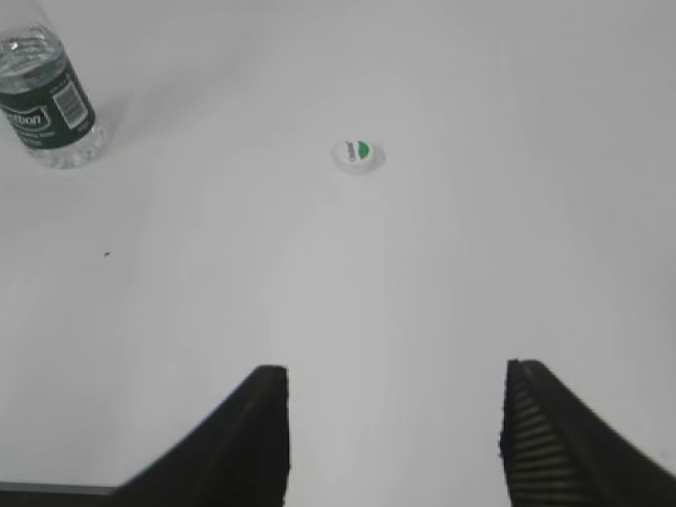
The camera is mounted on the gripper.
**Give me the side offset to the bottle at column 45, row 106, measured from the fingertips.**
left 240 mm

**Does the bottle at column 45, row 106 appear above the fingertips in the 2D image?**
yep

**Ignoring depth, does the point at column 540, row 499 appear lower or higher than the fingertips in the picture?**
lower

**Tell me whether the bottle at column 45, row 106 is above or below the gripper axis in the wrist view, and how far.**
up 3 mm

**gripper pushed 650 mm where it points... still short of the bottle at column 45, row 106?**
nope

